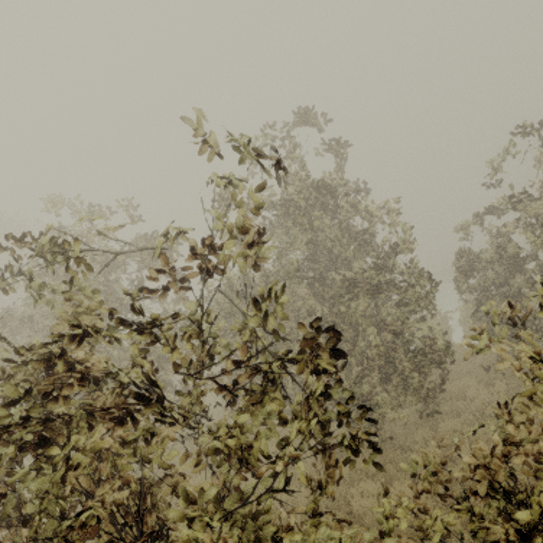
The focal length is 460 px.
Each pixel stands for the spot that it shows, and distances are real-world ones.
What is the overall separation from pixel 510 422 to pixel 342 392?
893mm

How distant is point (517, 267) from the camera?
9.94 m

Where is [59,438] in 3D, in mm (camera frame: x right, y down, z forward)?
(-1060, 849, 2375)

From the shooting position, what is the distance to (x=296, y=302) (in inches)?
385

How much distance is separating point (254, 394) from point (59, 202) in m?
9.86

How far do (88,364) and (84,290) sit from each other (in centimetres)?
48

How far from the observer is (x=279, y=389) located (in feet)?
8.46

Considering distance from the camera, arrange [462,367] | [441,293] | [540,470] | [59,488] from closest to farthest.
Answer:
[540,470], [59,488], [462,367], [441,293]

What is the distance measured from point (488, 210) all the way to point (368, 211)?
3210 mm

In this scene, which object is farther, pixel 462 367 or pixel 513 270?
pixel 462 367

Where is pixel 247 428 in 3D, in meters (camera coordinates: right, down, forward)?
(-0.11, 0.77, 2.23)

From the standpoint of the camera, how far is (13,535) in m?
3.42

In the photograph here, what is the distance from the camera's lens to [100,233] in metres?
3.16

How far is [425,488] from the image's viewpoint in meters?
2.19

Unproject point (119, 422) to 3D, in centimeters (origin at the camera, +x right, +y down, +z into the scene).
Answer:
(-78, 78, 241)

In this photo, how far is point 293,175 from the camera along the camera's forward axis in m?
9.12

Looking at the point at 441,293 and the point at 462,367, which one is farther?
the point at 441,293

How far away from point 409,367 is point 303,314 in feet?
7.95

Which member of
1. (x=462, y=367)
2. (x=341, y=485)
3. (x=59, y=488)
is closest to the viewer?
(x=59, y=488)

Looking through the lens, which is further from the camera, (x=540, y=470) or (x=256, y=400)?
(x=256, y=400)

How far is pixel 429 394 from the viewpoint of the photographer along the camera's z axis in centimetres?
897
